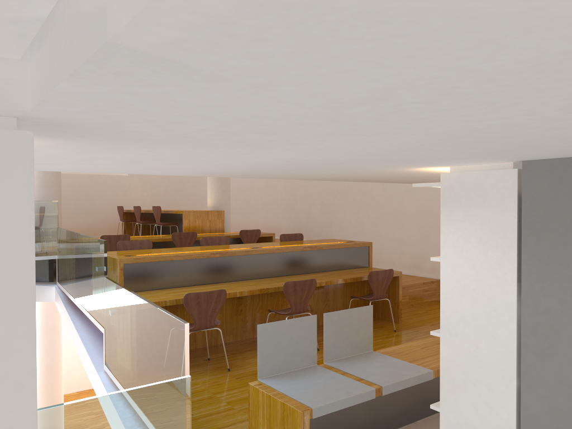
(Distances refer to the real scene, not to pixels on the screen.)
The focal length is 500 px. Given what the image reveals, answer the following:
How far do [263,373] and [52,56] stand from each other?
2592 mm

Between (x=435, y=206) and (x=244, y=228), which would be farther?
(x=244, y=228)

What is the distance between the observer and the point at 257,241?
8621mm

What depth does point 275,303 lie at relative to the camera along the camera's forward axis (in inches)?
210

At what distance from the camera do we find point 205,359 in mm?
4456

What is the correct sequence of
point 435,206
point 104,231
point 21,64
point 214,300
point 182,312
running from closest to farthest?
point 21,64 → point 214,300 → point 182,312 → point 435,206 → point 104,231

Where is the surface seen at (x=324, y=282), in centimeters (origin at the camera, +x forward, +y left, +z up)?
(510, -40, -70)

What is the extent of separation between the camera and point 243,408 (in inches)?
133

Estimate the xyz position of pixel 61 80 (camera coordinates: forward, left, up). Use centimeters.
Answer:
(65, 29, 18)

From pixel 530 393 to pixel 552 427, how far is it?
0.13 m

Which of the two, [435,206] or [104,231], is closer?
[435,206]

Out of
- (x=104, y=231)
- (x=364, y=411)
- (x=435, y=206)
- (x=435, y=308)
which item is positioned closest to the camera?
(x=364, y=411)

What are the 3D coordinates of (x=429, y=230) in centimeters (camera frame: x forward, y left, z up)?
(726, -210, -24)

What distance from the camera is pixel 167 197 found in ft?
38.8

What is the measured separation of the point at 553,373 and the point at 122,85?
177 cm

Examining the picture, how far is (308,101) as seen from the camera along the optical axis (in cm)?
78

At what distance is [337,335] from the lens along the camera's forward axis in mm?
3341

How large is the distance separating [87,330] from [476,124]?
521 centimetres

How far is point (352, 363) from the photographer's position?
10.7ft

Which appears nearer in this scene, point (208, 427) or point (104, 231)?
point (208, 427)

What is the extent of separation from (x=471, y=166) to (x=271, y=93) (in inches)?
60.8

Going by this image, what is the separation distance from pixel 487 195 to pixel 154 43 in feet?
5.71

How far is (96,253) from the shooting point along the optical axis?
4599 millimetres
